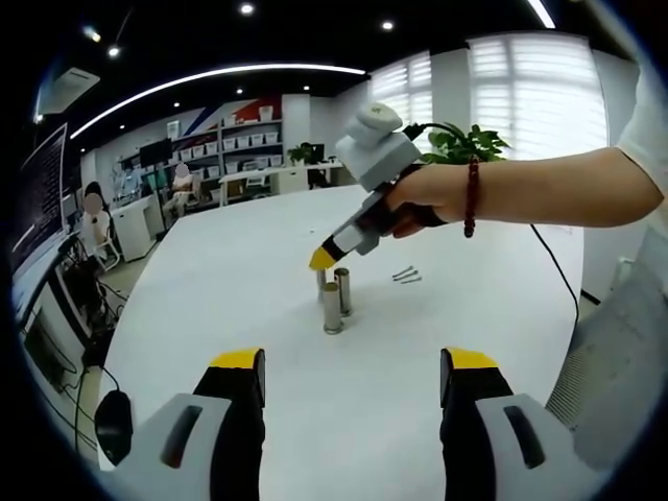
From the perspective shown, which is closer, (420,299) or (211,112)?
(420,299)

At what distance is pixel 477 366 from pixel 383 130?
0.184 metres

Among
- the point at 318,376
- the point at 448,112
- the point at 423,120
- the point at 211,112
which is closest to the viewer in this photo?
the point at 318,376

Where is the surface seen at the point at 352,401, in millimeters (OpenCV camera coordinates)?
(3, 137, 174)

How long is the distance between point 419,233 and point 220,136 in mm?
5073

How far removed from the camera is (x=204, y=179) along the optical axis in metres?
3.937

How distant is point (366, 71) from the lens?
336.1 centimetres

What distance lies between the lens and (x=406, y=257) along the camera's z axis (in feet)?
1.417

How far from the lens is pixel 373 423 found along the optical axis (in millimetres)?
152

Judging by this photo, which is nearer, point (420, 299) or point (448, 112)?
point (420, 299)

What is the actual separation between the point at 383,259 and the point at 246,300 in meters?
0.259

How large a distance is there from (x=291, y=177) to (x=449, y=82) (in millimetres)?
2552

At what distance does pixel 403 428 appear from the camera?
0.144 metres

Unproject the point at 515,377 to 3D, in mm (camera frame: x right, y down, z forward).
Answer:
(186, 138, 165)

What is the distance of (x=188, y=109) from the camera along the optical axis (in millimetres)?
3252

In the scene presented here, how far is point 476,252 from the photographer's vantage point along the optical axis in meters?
0.443

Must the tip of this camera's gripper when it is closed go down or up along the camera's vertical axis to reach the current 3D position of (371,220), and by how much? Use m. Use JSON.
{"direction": "up", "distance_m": 0.091}

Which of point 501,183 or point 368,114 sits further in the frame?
point 368,114

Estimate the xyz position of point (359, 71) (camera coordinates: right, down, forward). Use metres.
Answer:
(0.208, -3.510, 3.151)

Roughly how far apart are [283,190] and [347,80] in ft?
11.255

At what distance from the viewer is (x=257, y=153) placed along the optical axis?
168.57 inches

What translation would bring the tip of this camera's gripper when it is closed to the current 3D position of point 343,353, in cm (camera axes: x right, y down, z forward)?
(-0.9, 5.1, 11.2)

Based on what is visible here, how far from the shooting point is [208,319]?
265mm

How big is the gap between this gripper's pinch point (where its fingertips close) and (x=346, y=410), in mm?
97

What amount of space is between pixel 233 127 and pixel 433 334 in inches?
209.30

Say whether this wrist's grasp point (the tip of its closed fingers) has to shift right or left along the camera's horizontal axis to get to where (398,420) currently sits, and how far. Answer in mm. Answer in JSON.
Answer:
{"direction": "right", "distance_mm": 40}

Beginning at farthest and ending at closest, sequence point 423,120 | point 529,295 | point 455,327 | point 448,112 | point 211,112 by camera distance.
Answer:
point 211,112 → point 423,120 → point 448,112 → point 529,295 → point 455,327
